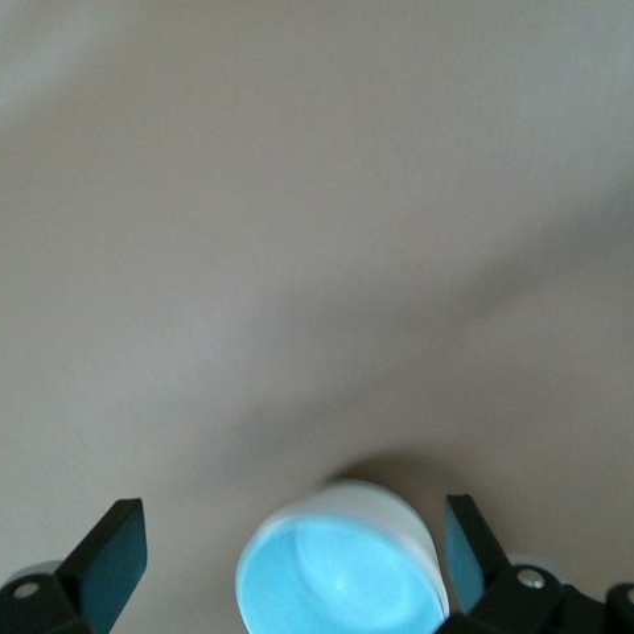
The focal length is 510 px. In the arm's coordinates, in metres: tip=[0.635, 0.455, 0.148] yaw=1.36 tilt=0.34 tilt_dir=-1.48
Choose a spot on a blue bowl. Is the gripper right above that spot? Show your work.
Blue bowl: at (340, 581)
Going straight down, the gripper lands at: (386, 371)
Offset right in the picture ≈ -0.021 m
Offset up in the picture ≈ -0.122 m
Picture right, in the arm's axes = (cos(yaw), sin(yaw)) = (cos(1.36), sin(1.36)) = (0.209, 0.978)
Picture up, in the arm's axes = (-sin(yaw), cos(yaw)) = (-0.978, 0.209)
Move = offset right × picture right + offset up × picture up = -0.021 × (0.209, 0.978) + (-0.122) × (-0.978, 0.209) = (0.115, -0.046) m
Target = tip + move = (0.635, 0.455) + (0.115, -0.046) = (0.750, 0.409) m
Distance to move = √(0.115² + (-0.046)²) = 0.124 m
Lined up (within 0.02 m)? 0.124 ≥ 0.02, so no
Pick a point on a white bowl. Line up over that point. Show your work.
White bowl: at (348, 499)
Going straight down, the gripper lands at: (386, 371)
Offset right in the picture ≈ -0.018 m
Offset up in the picture ≈ -0.073 m
Picture right, in the arm's axes = (cos(yaw), sin(yaw)) = (cos(1.36), sin(1.36)) = (0.209, 0.978)
Picture up, in the arm's axes = (-sin(yaw), cos(yaw)) = (-0.978, 0.209)
Move = offset right × picture right + offset up × picture up = -0.018 × (0.209, 0.978) + (-0.073) × (-0.978, 0.209) = (0.068, -0.033) m
Target = tip + move = (0.635, 0.455) + (0.068, -0.033) = (0.703, 0.422) m
Distance to move = √(0.068² + (-0.033)²) = 0.076 m
Lined up before moving (within 0.02 m)? 0.076 ≥ 0.02, so no
